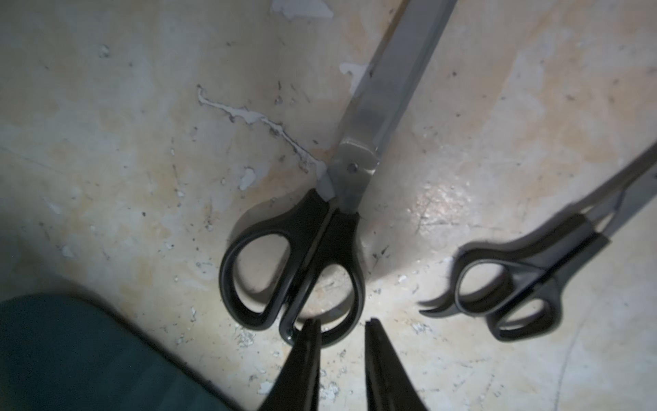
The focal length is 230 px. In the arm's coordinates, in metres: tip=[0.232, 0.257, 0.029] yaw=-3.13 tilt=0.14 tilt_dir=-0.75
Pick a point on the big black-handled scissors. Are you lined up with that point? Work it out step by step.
Big black-handled scissors: at (320, 247)
Where the gripper would land: (338, 297)
Gap right in the image ≈ -0.008 m
Gap up in the image ≈ 0.030 m
Image right, in the arm's axes = (cos(yaw), sin(yaw)) = (cos(-3.13), sin(-3.13)) = (-1.000, -0.012)
Image up, in the arm's axes = (-sin(yaw), cos(yaw)) = (0.012, -1.000)
Move = gap right × image right + gap up × image up = -0.008 × (-1.000, -0.012) + 0.030 × (0.012, -1.000) = (0.008, -0.030) m
New position = tip + move = (0.232, 0.257) + (0.008, -0.030) = (0.240, 0.227) m
Distance to move = √(0.008² + (-0.030)²) = 0.031 m
Lined up (within 0.02 m)? 0.031 ≥ 0.02, so no
